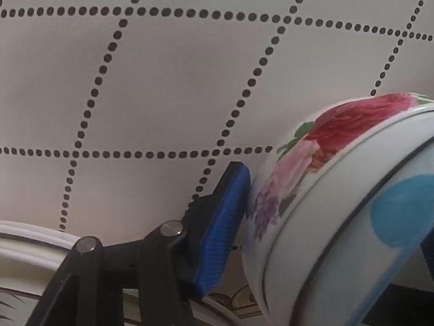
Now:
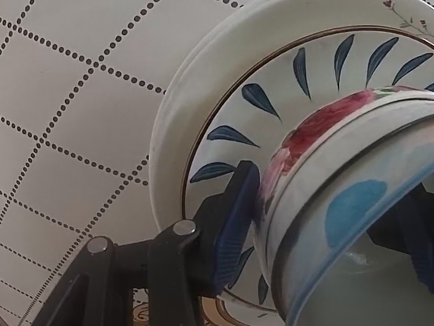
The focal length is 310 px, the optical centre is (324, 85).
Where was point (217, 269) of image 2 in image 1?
on the gripper
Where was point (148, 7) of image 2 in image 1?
out of view
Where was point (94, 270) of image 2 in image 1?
on the gripper
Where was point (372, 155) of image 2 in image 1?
moved
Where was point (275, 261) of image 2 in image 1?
on the gripper
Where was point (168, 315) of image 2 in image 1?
on the gripper
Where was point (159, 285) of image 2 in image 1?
on the gripper
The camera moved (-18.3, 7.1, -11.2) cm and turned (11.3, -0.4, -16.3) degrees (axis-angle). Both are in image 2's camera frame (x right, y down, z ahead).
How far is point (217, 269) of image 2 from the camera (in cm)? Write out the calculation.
Match in image 1: it moves with the camera, so can't triangulate
Depth ≈ 6.8 cm
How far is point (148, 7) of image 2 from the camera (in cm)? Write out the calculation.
Match in image 1: out of view, so can't triangulate
Depth ≈ 13.7 cm
